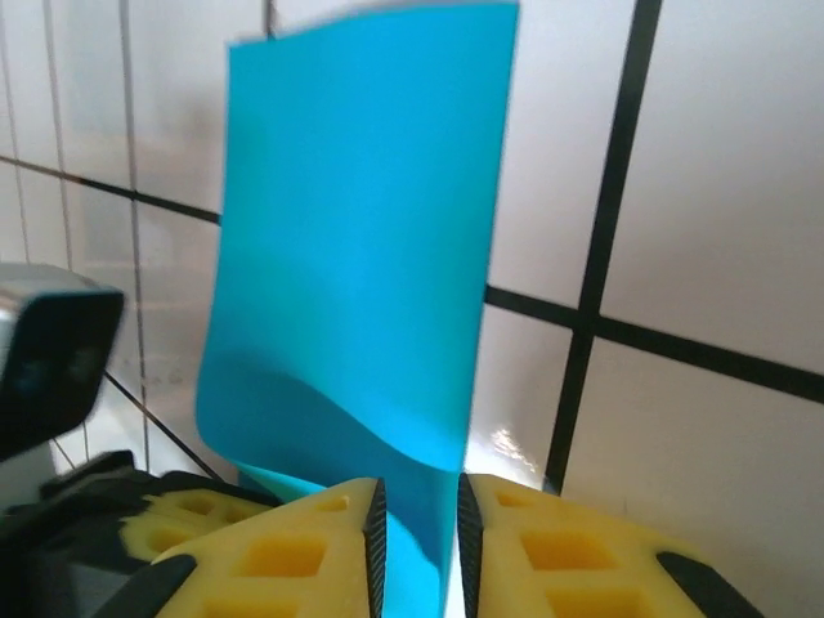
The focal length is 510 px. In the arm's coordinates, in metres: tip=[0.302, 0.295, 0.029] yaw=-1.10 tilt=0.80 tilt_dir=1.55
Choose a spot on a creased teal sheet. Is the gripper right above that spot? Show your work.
Creased teal sheet: at (365, 138)
Where the gripper would land: (484, 468)
Offset right in the picture ≈ -0.029 m
Offset up in the picture ≈ 0.072 m
Picture right, in the arm's axes = (cos(yaw), sin(yaw)) = (cos(-1.10), sin(-1.10)) = (0.454, -0.891)
Picture up, in the arm's axes = (-sin(yaw), cos(yaw)) = (0.891, 0.454)
Move = offset right · picture right + offset up · picture up = -0.029 · (0.454, -0.891) + 0.072 · (0.891, 0.454) = (0.051, 0.059) m
Goal = tip + move = (0.302, 0.295) + (0.051, 0.059) = (0.353, 0.354) m
Length of the move = √(0.051² + 0.059²) = 0.078 m
Lined up (within 0.02 m)? 0.078 ≥ 0.02, so no
